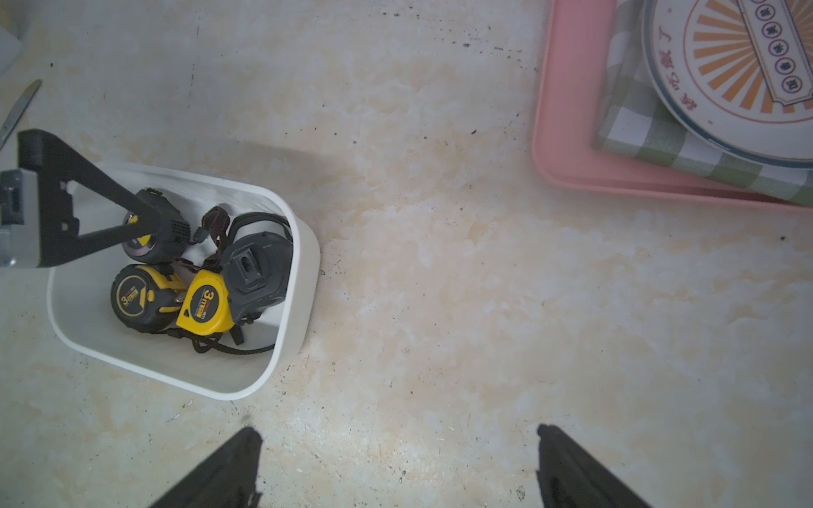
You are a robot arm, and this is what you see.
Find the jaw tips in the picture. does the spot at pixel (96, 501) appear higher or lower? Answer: Lower.
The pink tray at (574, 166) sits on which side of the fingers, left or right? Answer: Right.
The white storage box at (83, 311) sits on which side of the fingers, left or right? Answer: Left.
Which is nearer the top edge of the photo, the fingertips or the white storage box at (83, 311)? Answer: The white storage box at (83, 311).
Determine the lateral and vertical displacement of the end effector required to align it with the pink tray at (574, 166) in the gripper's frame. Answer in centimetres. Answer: Right: 15.0 cm, up: 5.2 cm.
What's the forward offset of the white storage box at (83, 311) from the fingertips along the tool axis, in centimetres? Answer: 15.8 cm.
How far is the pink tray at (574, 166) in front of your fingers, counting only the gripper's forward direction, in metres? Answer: 0.200 m.
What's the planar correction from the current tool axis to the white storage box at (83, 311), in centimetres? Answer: Left: 30.0 cm, down: 6.3 cm.
